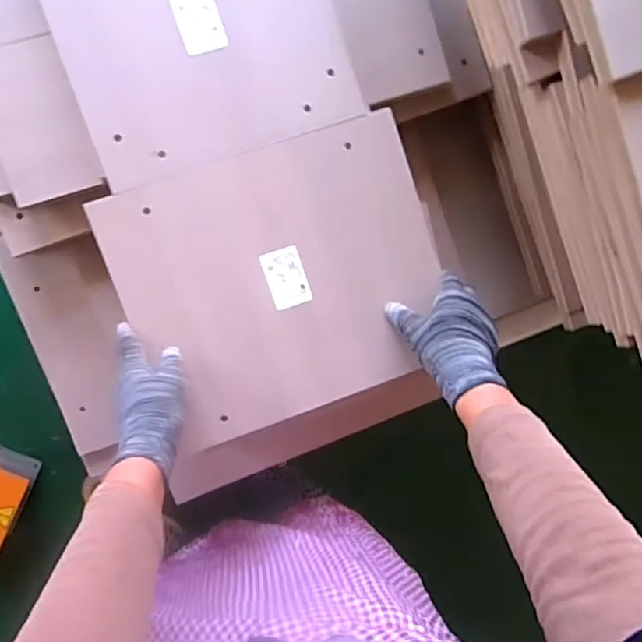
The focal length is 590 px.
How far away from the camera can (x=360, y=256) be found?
65.0cm

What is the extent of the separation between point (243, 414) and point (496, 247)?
439 millimetres

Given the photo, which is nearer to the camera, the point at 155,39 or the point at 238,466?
the point at 155,39

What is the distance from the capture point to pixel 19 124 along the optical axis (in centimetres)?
61.1

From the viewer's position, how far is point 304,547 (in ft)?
2.188

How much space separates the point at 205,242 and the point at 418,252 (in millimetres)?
230

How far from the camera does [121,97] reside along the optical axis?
604 mm

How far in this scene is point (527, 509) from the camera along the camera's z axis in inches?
17.49

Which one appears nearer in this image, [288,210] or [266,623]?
[266,623]

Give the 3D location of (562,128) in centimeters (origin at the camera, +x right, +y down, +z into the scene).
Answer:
(23.1, -18.2, 58.1)

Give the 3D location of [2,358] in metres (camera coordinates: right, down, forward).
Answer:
(-0.657, 0.078, 1.207)

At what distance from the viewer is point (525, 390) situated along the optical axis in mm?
1534

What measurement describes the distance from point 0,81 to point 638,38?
59.3 cm

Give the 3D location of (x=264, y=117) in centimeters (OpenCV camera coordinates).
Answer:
(-5.9, -21.1, 63.0)

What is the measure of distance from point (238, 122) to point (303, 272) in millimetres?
168

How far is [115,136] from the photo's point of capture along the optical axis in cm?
60.3

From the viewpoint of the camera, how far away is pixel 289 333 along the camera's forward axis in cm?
63.8

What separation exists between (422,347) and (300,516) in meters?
0.355

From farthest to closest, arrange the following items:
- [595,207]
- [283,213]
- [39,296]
[39,296] → [283,213] → [595,207]

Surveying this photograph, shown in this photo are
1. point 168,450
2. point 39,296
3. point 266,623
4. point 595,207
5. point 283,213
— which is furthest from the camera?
point 39,296

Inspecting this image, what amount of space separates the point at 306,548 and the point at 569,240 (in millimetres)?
442

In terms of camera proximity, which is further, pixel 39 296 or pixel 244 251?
pixel 39 296

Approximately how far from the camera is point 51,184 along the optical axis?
0.627 meters
